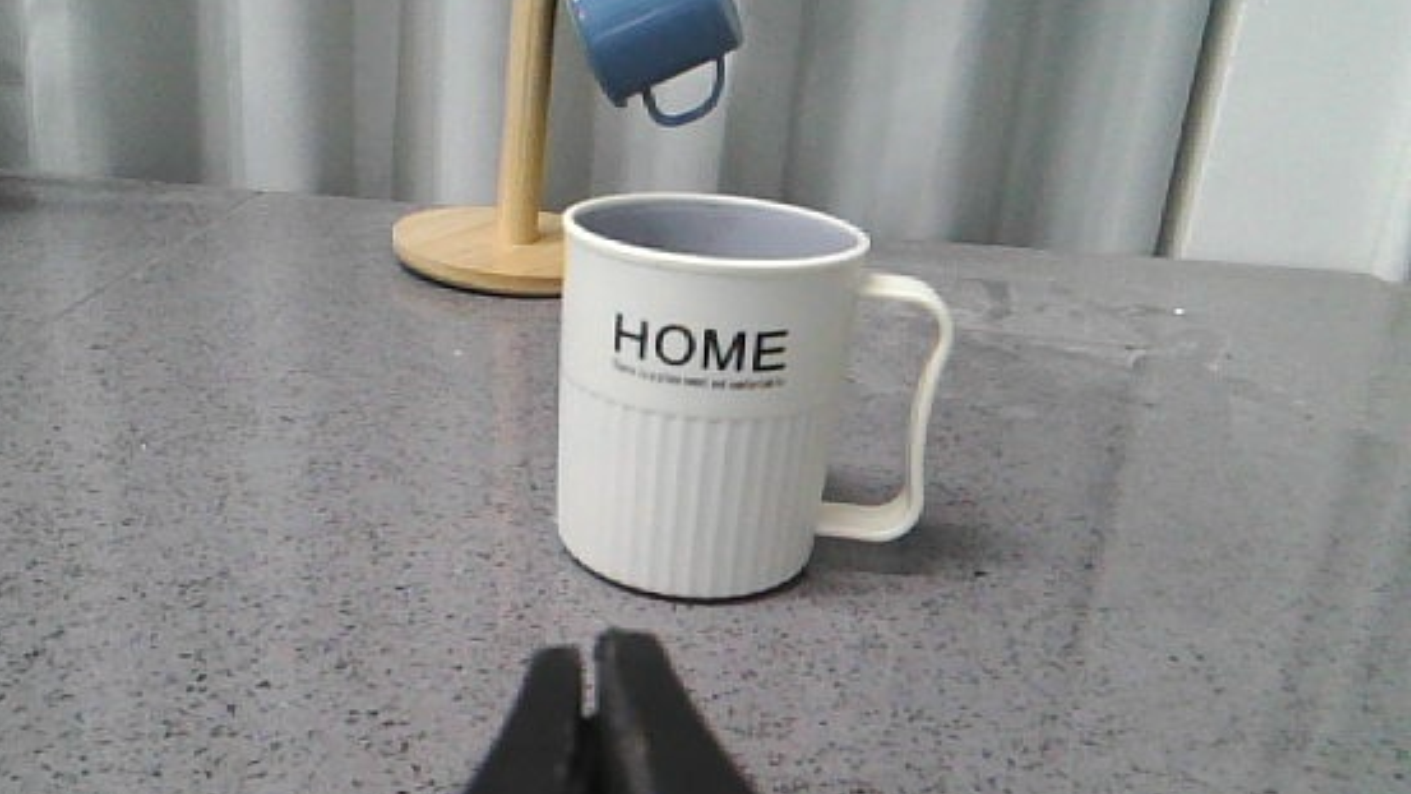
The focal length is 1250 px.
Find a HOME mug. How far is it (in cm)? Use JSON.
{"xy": [705, 302], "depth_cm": 29.6}
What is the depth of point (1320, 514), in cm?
41.6
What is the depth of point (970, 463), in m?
0.44
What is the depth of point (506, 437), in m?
0.43
